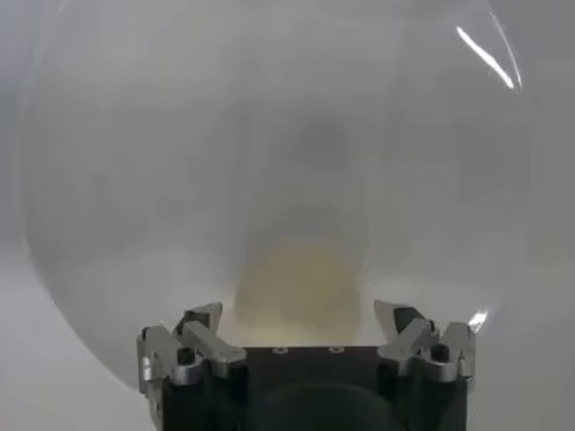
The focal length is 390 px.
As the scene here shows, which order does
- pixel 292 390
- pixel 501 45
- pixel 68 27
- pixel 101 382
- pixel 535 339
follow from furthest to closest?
1. pixel 535 339
2. pixel 501 45
3. pixel 101 382
4. pixel 68 27
5. pixel 292 390

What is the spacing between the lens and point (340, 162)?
250 millimetres

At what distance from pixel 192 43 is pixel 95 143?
0.081 meters

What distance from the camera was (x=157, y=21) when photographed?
0.719ft

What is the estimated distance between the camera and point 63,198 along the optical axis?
0.218m

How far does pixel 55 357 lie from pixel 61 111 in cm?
14.5

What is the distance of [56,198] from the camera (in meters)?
0.217

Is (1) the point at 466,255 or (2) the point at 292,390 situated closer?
(2) the point at 292,390

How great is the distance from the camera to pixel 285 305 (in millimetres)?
249

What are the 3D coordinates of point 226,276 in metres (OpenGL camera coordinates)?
(-0.038, -0.039, -0.241)

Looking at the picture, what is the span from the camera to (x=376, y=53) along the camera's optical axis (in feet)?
0.809

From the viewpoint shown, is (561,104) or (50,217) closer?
(50,217)

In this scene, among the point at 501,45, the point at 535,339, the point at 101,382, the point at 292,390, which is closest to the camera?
the point at 292,390

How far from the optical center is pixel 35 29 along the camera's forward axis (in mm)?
215

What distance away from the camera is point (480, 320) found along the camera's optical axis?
0.883 ft

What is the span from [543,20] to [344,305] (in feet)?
0.797

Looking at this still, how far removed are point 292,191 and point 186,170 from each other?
66 millimetres

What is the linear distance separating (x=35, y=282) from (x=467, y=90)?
0.959 feet

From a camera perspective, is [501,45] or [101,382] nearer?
[101,382]

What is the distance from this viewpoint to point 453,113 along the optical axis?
0.836 feet

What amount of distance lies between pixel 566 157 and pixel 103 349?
13.47 inches

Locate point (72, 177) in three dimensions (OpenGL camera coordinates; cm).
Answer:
(-12.4, 2.2, -21.8)

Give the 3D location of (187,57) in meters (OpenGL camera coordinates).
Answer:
(-0.058, 0.092, -0.226)
